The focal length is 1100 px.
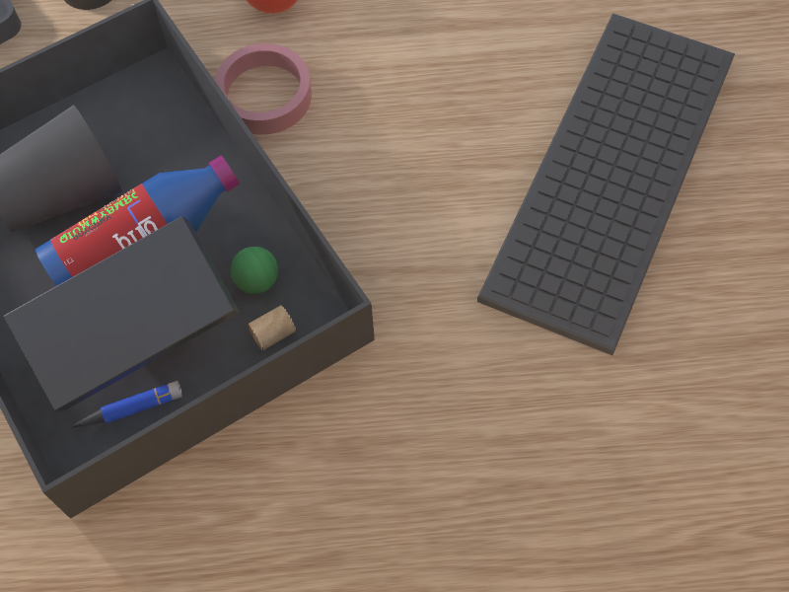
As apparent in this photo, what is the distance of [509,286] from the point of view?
0.993m

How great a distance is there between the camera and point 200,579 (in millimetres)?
898

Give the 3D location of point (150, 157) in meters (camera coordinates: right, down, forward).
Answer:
(-0.239, -0.135, 1.080)

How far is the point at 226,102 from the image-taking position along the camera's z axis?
1.019 m

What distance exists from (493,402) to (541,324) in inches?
3.31

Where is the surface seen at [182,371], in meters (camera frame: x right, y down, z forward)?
(-0.187, 0.067, 0.977)

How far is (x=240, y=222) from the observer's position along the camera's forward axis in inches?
41.12

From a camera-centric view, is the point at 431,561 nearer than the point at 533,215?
Yes

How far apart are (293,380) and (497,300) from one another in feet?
0.641

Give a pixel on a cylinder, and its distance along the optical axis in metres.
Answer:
[271, 328], 0.966 metres

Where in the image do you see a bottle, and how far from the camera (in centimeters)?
(136, 217), 92.9 centimeters

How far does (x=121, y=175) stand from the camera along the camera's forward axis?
107.1 cm

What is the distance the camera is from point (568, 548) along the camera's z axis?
0.904 meters

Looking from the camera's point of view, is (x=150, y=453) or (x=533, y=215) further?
(x=533, y=215)

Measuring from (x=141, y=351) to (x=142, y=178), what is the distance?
24.3 cm

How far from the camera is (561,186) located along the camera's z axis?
1.042 metres

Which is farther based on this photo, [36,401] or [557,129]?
[557,129]

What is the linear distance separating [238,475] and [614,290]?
0.369 metres

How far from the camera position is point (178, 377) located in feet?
3.198
